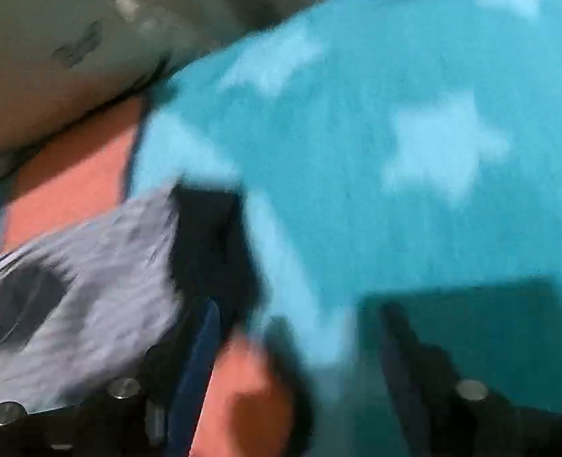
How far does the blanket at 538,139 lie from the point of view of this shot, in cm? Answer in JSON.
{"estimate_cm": 15.4}

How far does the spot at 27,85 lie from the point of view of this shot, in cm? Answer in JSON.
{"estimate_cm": 19.1}

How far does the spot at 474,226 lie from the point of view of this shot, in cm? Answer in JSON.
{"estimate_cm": 15.4}

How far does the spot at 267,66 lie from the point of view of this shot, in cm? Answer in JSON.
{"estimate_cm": 21.7}

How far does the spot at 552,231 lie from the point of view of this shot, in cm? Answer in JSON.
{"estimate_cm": 14.1}

